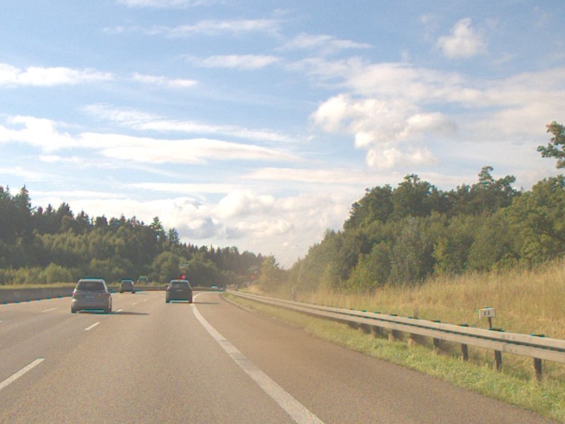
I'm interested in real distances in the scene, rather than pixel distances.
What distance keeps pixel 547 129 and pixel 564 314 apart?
45.3 metres

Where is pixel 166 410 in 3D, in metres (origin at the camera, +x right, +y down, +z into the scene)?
(-1.35, 2.20, 12.00)

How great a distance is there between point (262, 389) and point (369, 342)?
33.5 feet

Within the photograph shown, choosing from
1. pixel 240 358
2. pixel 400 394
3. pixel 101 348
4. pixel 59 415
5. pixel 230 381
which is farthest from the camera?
pixel 101 348

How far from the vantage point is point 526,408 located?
42.6 ft

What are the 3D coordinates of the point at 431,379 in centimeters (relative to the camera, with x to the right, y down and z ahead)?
(230, 250, 1647)

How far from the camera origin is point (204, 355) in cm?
2114

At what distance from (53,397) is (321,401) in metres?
3.44

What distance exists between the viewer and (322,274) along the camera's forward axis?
7739 centimetres

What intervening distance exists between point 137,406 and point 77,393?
1.59 metres

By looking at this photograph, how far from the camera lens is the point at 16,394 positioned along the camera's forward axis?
13.3 meters

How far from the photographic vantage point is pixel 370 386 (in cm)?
1559

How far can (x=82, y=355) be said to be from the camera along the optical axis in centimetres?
2055

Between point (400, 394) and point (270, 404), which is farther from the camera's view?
point (400, 394)

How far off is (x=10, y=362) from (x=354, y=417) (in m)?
8.77

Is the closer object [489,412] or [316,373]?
[489,412]

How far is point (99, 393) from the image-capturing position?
45.2ft

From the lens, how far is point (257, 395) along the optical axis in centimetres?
1385

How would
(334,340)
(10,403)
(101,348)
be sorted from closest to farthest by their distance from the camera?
(10,403) < (101,348) < (334,340)

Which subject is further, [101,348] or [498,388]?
[101,348]

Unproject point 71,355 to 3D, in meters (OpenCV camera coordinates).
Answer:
(-4.19, 2.72, 20.35)

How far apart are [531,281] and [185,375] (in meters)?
14.5

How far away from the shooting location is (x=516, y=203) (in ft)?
230
